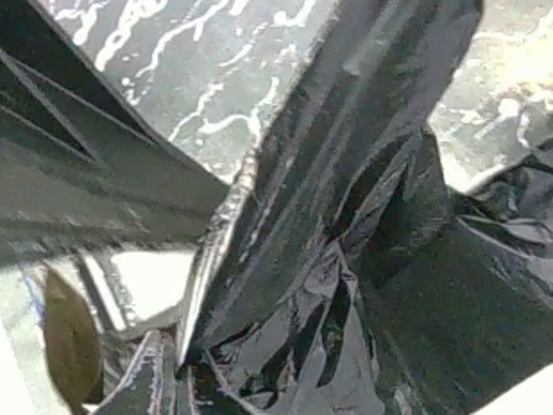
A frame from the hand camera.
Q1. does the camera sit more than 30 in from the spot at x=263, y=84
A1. no

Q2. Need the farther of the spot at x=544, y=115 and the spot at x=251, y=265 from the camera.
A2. the spot at x=544, y=115

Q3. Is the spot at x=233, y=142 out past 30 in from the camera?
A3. no

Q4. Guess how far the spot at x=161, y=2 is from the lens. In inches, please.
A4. 17.7 in

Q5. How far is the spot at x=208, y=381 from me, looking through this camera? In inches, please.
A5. 4.4 in

